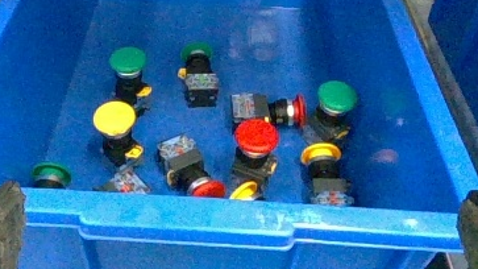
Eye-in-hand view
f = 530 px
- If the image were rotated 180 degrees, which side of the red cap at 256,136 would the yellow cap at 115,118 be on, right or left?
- Right
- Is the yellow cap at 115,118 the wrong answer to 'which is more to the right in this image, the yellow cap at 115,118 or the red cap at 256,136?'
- Yes
